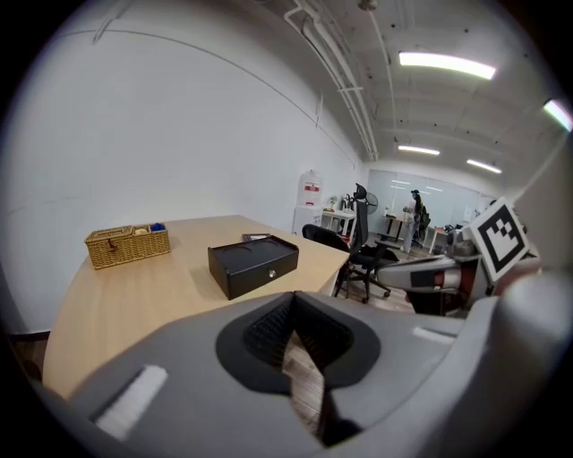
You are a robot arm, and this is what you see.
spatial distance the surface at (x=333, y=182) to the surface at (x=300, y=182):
1.237 m
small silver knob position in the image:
(x=270, y=273)
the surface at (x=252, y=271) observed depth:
0.304 m
